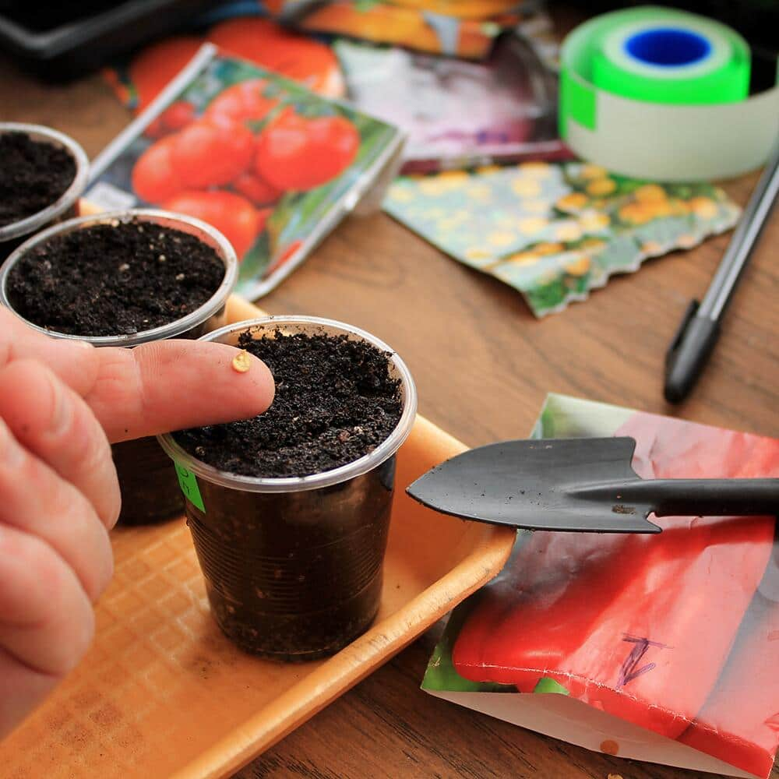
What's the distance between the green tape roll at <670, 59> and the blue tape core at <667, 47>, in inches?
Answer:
~0.2in.
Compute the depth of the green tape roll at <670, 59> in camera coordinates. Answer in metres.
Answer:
~0.518m.
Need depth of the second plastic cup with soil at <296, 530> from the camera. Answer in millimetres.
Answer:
~347mm.
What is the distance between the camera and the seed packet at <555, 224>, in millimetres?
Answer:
~484mm.
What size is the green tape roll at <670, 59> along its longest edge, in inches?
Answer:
~2.1in.
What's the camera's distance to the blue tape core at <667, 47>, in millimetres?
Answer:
~517mm.
